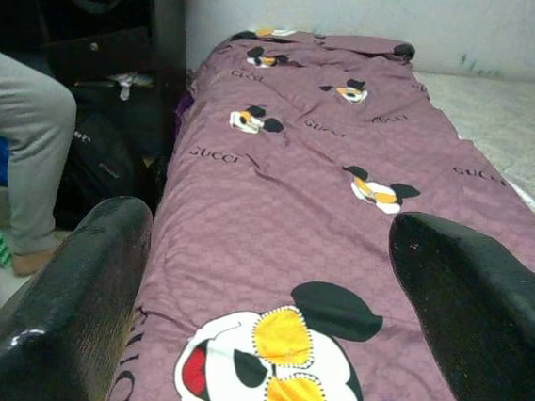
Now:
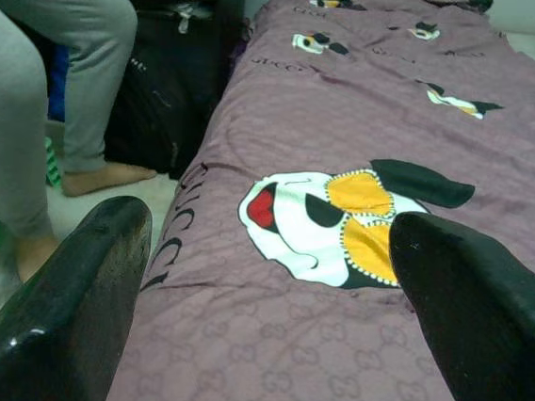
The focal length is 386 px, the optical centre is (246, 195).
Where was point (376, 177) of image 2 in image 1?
[299, 313]
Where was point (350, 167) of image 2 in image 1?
[276, 303]
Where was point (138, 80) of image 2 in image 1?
[83, 155]
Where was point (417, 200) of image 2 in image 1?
[334, 338]
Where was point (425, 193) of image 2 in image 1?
[340, 328]
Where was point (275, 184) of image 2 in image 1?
[207, 341]
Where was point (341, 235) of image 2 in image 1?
[265, 398]
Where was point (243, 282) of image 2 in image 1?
out of view
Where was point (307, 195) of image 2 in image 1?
[235, 351]
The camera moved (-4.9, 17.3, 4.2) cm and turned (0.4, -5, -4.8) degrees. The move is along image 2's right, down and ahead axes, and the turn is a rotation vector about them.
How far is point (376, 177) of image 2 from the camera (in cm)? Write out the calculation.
Same point in image 1: (299, 313)
Lens distortion: small
Corrected for the turn = (299, 313) rotated by (-0.4, 5, 4.8) degrees = (324, 323)
Parallax in y = 323 − 177 = 146 px
Pixels from centre = 323 − 195 = 128 px
Depth = (focal length × move down − pixels from centre × move ahead) ÷ parallax = (386 × 17.3 − 128 × 4.2) ÷ 146 = (6677.8 − 537.6) ÷ 146 = 6140.2 ÷ 146 = 42.1 cm
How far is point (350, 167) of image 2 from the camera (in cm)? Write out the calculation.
Same point in image 1: (276, 303)
Lens distortion: small
Corrected for the turn = (276, 303) rotated by (-0.4, 5, 4.8) degrees = (301, 311)
Parallax in y = 311 − 167 = 144 px
Pixels from centre = 311 − 195 = 116 px
Depth = (focal length × move down − pixels from centre × move ahead) ÷ parallax = (386 × 17.3 − 116 × 4.2) ÷ 144 = (6677.8 − 487.2) ÷ 144 = 6190.6 ÷ 144 = 43.0 cm
